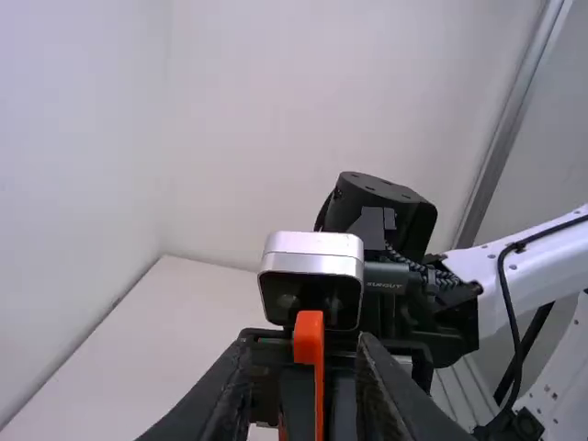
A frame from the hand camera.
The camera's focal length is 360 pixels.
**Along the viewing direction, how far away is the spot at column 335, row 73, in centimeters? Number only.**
80.8

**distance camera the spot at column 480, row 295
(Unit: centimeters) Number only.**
27.2

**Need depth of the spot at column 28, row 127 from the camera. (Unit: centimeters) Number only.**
47.6

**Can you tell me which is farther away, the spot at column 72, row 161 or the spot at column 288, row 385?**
spot at column 72, row 161

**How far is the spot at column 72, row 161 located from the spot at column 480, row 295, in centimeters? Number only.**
60.7

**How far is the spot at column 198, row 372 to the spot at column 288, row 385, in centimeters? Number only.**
56.9

